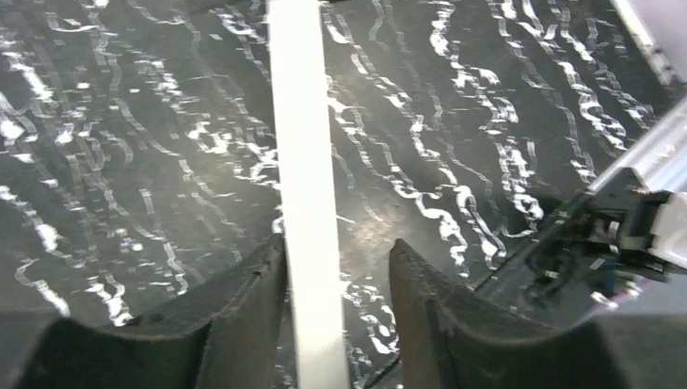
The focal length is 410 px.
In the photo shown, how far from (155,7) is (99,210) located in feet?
0.721

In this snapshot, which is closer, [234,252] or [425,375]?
[425,375]

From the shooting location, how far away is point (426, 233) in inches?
19.20

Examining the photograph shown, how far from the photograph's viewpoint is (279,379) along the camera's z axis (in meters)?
0.452

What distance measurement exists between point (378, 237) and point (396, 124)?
0.134 metres

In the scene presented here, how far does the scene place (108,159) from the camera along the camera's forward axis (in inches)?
16.34

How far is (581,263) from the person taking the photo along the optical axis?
1.710 feet

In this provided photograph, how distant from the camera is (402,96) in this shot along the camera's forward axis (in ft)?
1.578

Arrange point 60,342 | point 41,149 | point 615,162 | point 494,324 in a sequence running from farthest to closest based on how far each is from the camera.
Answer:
point 615,162 > point 41,149 > point 494,324 > point 60,342

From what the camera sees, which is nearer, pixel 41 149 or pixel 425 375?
pixel 425 375

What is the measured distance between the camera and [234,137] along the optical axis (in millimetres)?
441

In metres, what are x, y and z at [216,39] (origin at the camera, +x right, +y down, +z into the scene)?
(-0.136, -0.167, 0.437)

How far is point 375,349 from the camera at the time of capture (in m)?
0.475

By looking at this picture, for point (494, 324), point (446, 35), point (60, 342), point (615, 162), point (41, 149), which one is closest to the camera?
point (60, 342)

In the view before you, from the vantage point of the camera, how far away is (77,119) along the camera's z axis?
0.409 m

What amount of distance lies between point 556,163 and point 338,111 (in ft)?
0.965

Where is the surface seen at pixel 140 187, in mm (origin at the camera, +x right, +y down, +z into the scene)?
(-211, -7, 422)

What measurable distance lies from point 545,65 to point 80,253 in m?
0.586

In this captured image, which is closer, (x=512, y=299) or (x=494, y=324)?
(x=494, y=324)

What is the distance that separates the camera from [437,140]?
19.30 inches

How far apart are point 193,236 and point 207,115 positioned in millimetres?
131

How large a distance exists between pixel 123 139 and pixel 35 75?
10.3 centimetres

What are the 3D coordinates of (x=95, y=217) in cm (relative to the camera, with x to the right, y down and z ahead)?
(-25.3, 2.3, 41.3)
